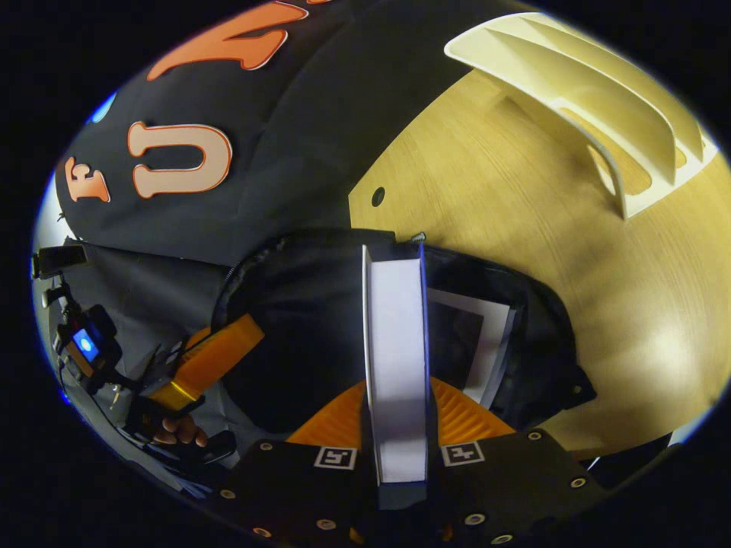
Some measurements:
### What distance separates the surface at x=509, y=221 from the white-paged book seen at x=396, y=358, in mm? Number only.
258

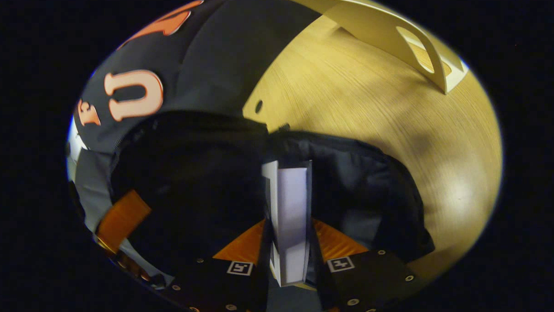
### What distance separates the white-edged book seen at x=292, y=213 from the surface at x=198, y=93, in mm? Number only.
565

